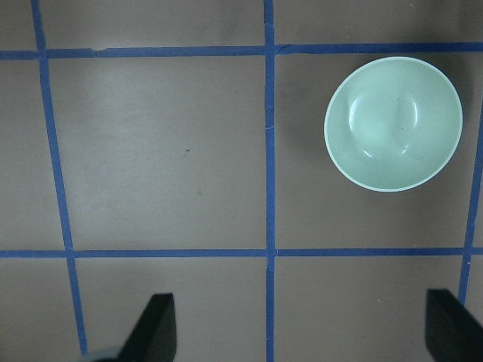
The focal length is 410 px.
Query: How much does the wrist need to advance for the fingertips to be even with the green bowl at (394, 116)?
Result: 11.9 in
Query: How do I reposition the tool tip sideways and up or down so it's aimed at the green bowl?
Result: 5.0 in to the right and 2.5 in up
